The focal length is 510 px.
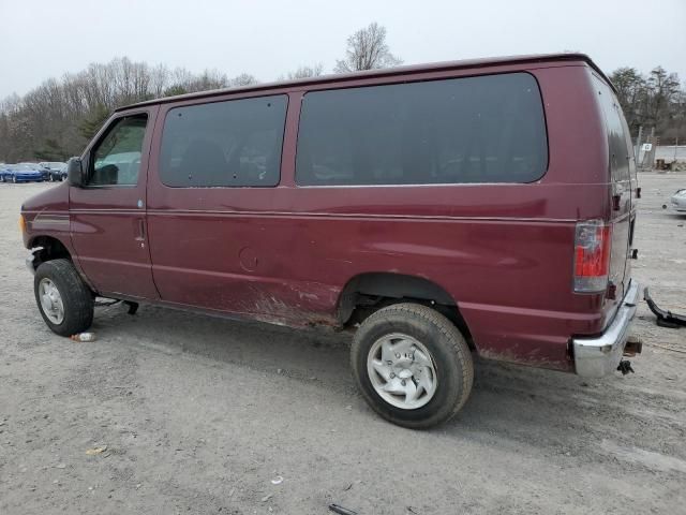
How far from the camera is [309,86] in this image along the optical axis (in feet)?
11.4

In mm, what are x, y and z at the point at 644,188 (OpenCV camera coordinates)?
(13595, -3115, 23172)

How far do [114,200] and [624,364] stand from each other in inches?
161

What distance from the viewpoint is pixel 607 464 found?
287 centimetres

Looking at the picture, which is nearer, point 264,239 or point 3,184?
point 264,239

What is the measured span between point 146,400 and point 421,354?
200 cm

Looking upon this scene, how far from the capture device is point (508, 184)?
2746 millimetres

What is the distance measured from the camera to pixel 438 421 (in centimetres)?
315

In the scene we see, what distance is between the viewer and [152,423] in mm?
3363

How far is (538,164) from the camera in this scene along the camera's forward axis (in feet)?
8.83

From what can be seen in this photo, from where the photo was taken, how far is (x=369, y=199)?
313cm

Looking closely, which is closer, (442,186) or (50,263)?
(442,186)

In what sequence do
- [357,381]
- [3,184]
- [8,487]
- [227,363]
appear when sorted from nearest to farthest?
1. [8,487]
2. [357,381]
3. [227,363]
4. [3,184]

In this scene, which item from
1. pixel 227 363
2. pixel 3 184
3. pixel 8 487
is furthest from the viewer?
pixel 3 184

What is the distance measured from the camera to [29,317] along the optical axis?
564cm

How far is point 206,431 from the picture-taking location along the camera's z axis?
10.7 ft

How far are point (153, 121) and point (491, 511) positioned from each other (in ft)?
12.3

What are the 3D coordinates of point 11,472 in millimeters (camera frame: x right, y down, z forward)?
(-1836, 1189, 2846)

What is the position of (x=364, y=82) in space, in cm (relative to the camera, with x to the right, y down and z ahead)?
(14, -111, 325)

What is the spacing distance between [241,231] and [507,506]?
2.39 m

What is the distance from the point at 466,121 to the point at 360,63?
6390 cm

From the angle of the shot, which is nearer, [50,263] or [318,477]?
[318,477]

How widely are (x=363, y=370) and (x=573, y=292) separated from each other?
4.49 feet
